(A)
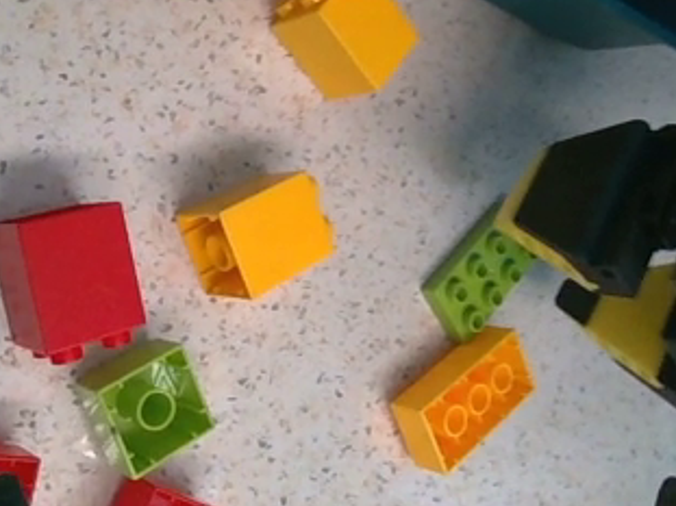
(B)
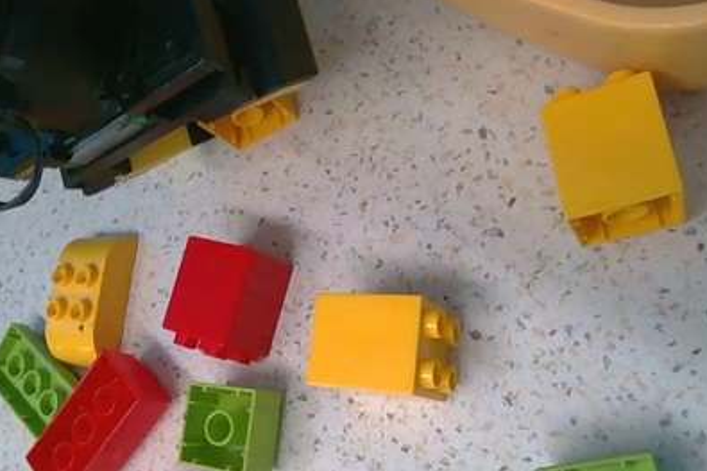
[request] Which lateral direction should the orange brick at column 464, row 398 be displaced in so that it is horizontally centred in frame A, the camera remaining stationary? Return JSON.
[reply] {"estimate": "left"}
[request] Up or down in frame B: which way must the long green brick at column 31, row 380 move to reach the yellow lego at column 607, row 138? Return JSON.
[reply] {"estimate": "up"}
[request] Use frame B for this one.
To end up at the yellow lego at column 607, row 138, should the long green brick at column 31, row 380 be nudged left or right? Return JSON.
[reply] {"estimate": "right"}
